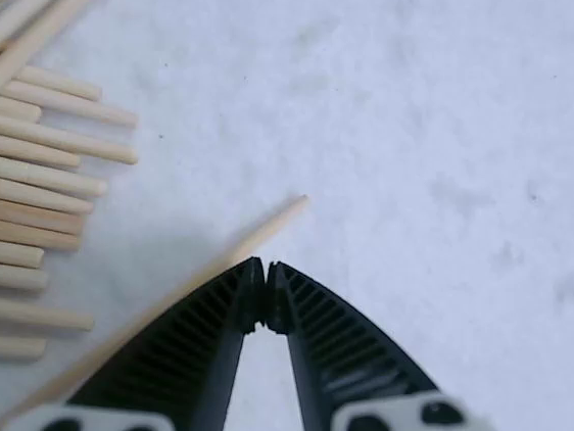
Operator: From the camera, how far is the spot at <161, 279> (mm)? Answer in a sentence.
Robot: In this image, the depth of the spot at <161, 279> is roughly 136 mm.
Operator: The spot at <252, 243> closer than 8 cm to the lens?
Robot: No
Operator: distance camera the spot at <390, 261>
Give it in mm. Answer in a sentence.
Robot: From where the picture was taken, the spot at <390, 261> is about 158 mm away.
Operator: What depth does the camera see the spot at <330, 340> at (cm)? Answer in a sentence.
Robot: From the viewpoint of this photo, the spot at <330, 340> is 9.8 cm away.
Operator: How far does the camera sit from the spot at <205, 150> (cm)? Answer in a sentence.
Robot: The spot at <205, 150> lies at roughly 14.4 cm from the camera.
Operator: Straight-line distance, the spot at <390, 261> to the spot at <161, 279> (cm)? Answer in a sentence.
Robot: The spot at <161, 279> lies at a distance from the spot at <390, 261> of about 7.5 cm.
